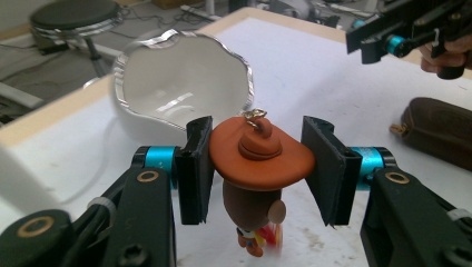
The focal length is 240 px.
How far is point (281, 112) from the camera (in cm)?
34.3
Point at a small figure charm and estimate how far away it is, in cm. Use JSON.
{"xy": [263, 161], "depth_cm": 9.4}
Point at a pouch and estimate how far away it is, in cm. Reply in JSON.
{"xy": [434, 129], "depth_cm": 27.4}
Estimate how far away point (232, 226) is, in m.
0.219
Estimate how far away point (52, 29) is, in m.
0.821
